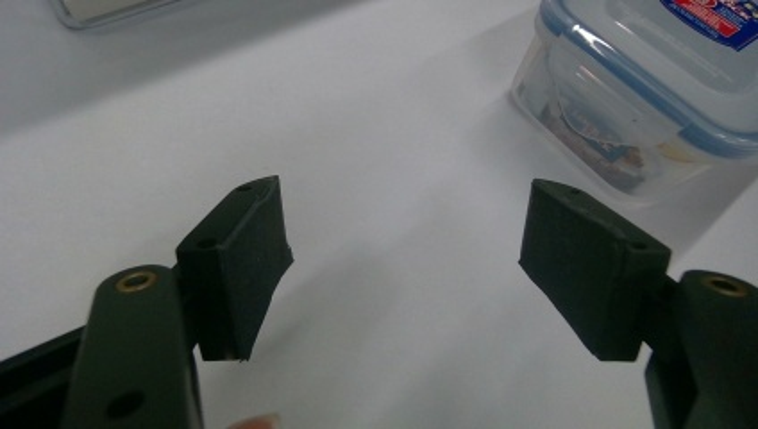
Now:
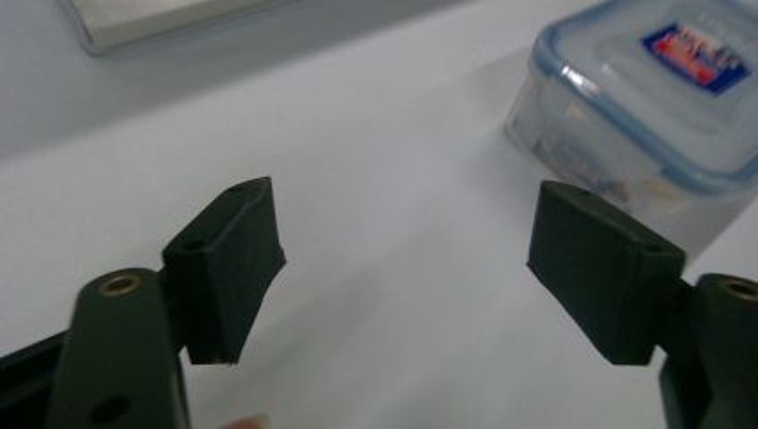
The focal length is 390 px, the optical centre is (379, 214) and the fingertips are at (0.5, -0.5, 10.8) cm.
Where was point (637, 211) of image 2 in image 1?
[651, 177]
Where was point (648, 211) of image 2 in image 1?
[663, 177]
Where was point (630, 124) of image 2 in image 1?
[645, 83]
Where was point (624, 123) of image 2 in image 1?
[639, 82]
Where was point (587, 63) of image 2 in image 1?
[598, 20]
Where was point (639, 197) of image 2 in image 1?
[654, 162]
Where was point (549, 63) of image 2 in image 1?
[558, 21]
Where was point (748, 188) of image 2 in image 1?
out of view
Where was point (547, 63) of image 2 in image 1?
[556, 21]
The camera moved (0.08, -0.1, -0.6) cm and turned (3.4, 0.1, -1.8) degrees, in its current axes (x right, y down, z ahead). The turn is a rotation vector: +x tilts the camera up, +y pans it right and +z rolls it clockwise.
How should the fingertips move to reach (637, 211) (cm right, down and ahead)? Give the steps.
Match in image 1: (651, 177)
Lens distortion: small
Without the rotation = (651, 177) rotated by (-3.4, -0.1, 1.8) degrees = (650, 209)
Shift in x = 650 − 637 = 13 px
Pixels from centre = 650 − 379 = 271 px
Depth = (focal length × move right − pixels from centre × move ahead) / shift = (390 × 0.08 − 271 × (-0.6)) / 13 = (31.2 − (-162.6)) / 13 = 193.8 / 13 = 14.9 cm
Right of the camera = (x − centre x) × depth / focal length = (637 − 379) × 14.9 / 390 = 9.9 cm
Down from the camera = (y − centre y) × depth / focal length = (211 − 214) × 14.9 / 390 = -0.1 cm
From the fingertips = (right, down, depth) − fingertips = (9.9, -0.1, 14.9) − (0.5, -0.5, 10.8) = (9.4, 0.4, 4.1) cm
Would the fingertips close on that exact spot? no
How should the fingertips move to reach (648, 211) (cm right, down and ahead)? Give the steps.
Match in image 1: (663, 177)
Lens distortion: small
Without the rotation = (663, 177) rotated by (-3.4, -0.1, 1.8) degrees = (662, 209)
Shift in x = 662 − 648 = 14 px
Pixels from centre = 662 − 379 = 283 px
Depth = (focal length × move right − pixels from centre × move ahead) / shift = (390 × 0.08 − 283 × (-0.6)) / 14 = (31.2 − (-169.8)) / 14 = 201 / 14 = 14.4 cm
Right of the camera = (x − centre x) × depth / focal length = (648 − 379) × 14.4 / 390 = 9.9 cm
Down from the camera = (y − centre y) × depth / focal length = (211 − 214) × 14.4 / 390 = -0.1 cm
From the fingertips = (right, down, depth) − fingertips = (9.9, -0.1, 14.4) − (0.5, -0.5, 10.8) = (9.4, 0.4, 3.6) cm
Would the fingertips close on that exact spot? no
